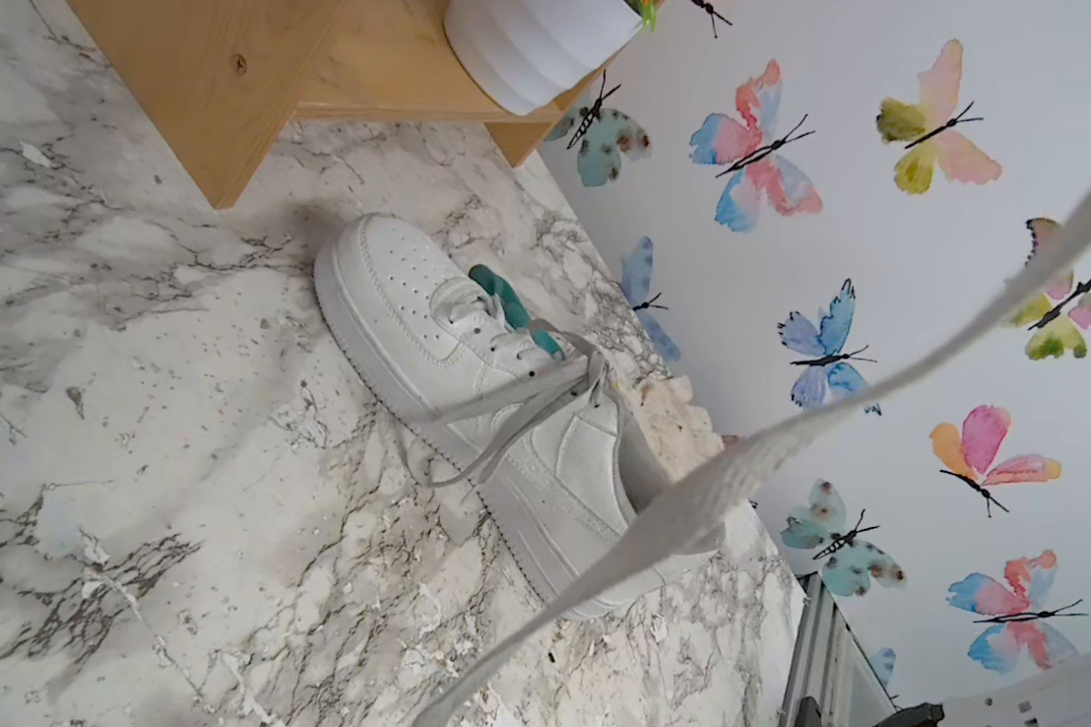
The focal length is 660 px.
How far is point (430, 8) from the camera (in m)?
0.501
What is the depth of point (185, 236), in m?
0.346
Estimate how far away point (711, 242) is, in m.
0.762
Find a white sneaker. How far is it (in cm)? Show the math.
Position in the image: (522, 415)
Edges: (347, 228), (622, 532)
Size in the image = sqrt((622 - 347)^2 + (532 - 228)^2) = 410 px
True size: about 22.6 cm
Distance from the camera = focal length * true size / size in the image = 660 * 22.6 / 410 = 36.4 cm
